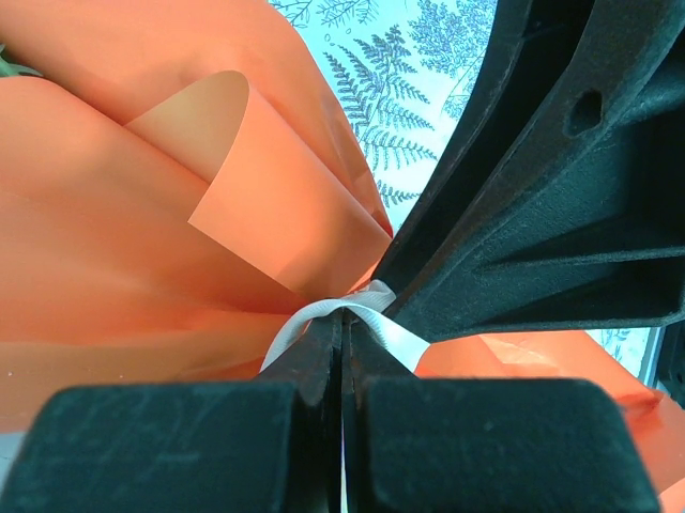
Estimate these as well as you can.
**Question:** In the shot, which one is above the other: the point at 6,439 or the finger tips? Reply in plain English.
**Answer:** The finger tips appear above the point at 6,439 in the shot.

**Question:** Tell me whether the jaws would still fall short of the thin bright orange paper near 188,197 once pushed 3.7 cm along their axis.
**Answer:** No

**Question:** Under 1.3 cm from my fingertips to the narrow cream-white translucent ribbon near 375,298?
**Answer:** No

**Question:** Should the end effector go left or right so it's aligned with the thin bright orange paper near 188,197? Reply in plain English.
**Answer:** In the photo, the thin bright orange paper near 188,197 is found to the left of the gripper.

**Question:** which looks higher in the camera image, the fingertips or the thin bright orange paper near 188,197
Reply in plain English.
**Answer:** In the camera image, the thin bright orange paper near 188,197 appears higher than the fingertips.

